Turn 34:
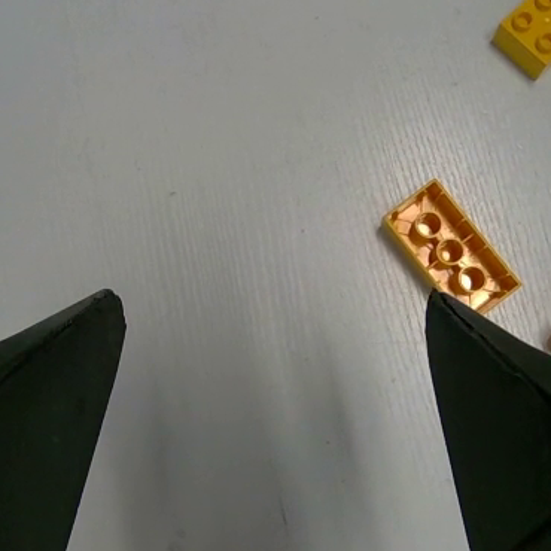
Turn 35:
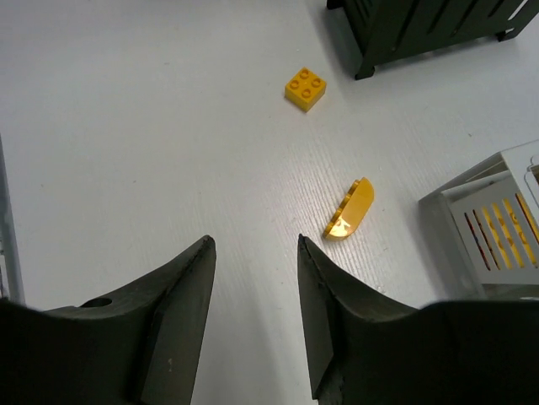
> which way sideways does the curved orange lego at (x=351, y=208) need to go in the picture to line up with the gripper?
left
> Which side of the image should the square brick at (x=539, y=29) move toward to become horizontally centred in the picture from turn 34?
left
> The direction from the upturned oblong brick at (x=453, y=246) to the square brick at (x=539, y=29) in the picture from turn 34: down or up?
up
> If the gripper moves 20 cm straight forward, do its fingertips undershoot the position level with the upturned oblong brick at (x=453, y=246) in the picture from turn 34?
No.
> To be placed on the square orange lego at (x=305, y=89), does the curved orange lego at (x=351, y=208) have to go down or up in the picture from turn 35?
up
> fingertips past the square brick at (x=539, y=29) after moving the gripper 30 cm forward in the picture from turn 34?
Yes.
